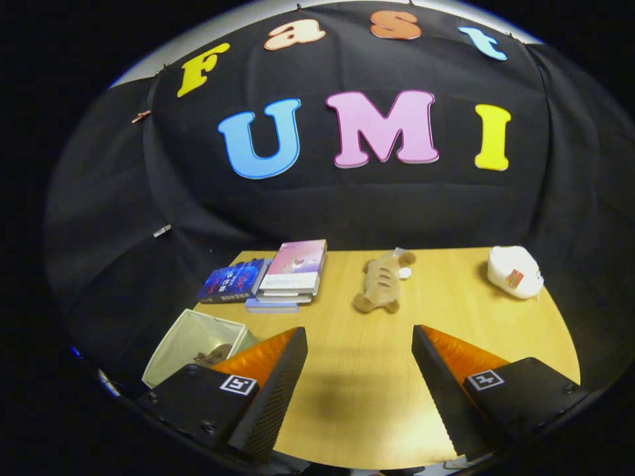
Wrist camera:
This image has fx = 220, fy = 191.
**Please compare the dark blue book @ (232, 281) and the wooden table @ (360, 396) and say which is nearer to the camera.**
wooden table

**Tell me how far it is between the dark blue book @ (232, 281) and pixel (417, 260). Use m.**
0.612

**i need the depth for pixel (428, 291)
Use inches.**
19.9

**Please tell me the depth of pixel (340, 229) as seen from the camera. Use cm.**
82.8

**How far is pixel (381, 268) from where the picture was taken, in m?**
0.565

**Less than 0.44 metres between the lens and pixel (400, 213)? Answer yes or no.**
no

